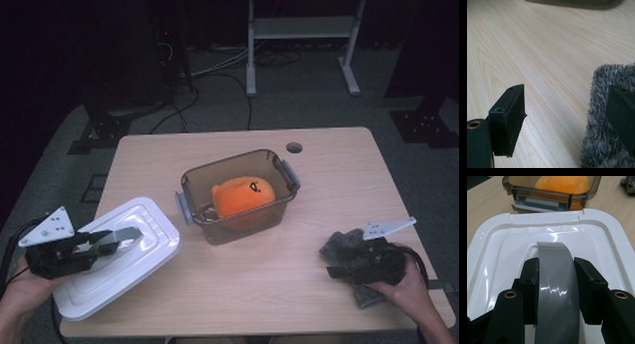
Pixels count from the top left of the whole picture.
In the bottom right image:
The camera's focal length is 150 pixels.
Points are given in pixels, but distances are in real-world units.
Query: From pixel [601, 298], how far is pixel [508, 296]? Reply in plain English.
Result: Somewhere around 1.8 inches.
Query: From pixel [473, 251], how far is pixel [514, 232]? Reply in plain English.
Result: Somewhere around 2.0 inches.
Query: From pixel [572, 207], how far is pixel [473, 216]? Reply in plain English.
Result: Somewhere around 11.7 inches.
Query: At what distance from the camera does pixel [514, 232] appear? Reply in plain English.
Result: Somewhere near 7.1 inches.
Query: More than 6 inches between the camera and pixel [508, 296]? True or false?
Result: false
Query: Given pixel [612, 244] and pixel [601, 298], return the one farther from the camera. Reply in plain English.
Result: Pixel [612, 244], it's more distant.
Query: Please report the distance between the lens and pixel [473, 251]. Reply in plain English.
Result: I'd estimate 6.3 inches.
